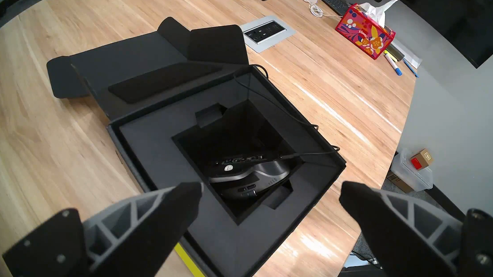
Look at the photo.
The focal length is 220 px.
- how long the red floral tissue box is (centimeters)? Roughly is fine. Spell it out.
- Twenty-three centimetres
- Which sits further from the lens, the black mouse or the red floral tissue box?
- The red floral tissue box
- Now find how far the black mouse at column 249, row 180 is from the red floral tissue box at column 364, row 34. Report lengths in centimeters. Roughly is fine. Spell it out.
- Eighty-eight centimetres
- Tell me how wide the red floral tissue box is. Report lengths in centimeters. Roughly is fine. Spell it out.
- Twelve centimetres
